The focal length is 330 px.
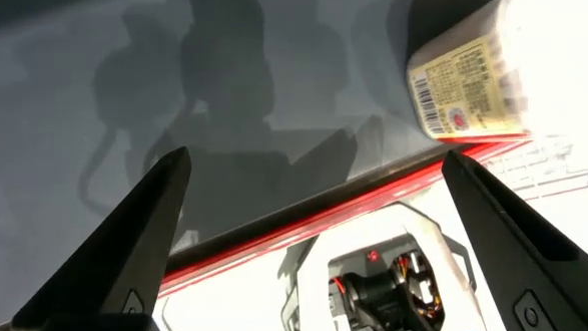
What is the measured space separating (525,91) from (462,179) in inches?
1.44

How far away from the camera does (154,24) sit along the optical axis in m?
0.165

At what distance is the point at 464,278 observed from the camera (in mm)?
896

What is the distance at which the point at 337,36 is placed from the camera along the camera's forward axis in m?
0.178

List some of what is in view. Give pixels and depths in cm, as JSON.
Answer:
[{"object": "tub", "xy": [495, 58], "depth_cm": 11.9}]

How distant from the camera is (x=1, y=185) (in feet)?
0.512

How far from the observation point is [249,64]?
0.172m

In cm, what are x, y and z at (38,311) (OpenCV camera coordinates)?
(-5.1, 2.9, 6.3)

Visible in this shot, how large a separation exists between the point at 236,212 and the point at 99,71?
0.097 m

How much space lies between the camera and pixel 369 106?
0.596ft

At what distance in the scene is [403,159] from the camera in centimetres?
19.2

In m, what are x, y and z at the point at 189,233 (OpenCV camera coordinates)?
(-0.054, 0.035, 0.169)

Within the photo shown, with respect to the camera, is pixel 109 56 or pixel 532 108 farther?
pixel 109 56

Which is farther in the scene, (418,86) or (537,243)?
(418,86)

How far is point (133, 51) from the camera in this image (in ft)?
0.537

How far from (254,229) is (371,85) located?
0.332 feet

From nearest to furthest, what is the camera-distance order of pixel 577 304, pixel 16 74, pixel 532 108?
pixel 577 304 < pixel 532 108 < pixel 16 74

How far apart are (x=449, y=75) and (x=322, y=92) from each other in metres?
0.062
